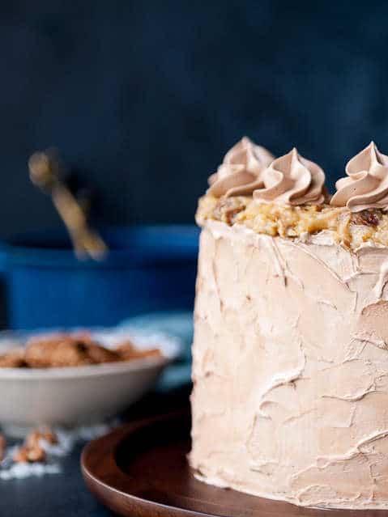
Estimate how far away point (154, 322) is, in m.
1.362
